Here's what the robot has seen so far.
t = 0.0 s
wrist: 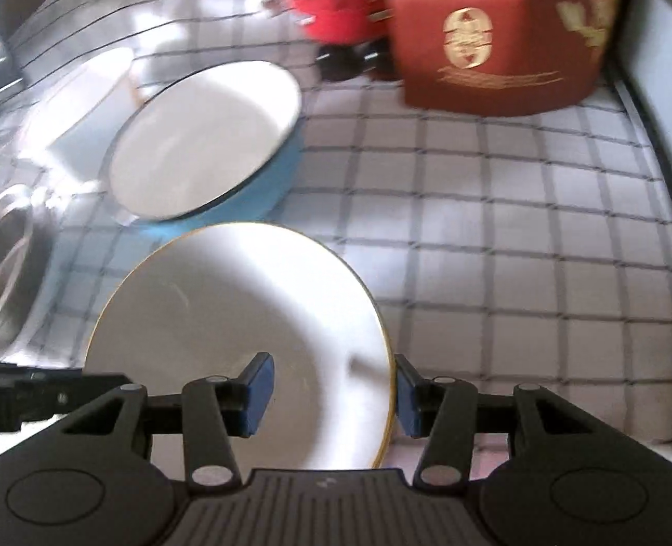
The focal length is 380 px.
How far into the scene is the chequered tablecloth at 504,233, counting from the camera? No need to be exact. 236 millimeters
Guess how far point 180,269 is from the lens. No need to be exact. 169 millimeters
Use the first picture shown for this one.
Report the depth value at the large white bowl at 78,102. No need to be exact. 336 millimeters
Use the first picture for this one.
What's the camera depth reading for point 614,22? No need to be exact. 205 millimeters
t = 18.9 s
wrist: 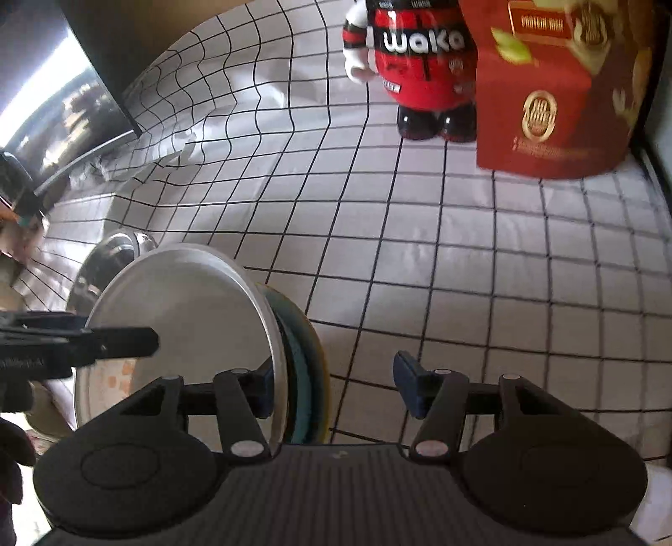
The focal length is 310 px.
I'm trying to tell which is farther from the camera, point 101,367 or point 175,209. Point 175,209
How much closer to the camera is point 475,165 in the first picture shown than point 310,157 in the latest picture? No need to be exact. 82 millimeters
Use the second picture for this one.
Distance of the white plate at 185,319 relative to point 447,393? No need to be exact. 148 millimeters
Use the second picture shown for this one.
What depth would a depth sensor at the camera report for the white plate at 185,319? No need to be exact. 166 millimeters
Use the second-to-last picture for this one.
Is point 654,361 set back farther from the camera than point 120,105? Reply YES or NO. NO
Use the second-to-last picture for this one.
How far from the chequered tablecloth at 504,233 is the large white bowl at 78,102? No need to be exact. 445 millimeters
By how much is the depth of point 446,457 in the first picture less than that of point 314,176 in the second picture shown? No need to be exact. 266 millimeters
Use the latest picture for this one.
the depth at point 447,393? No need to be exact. 80 millimeters
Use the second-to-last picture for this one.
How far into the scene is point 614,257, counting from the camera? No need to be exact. 212 millimeters
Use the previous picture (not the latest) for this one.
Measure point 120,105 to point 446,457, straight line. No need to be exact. 362 millimeters
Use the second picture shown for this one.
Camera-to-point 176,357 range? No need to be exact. 166 millimeters
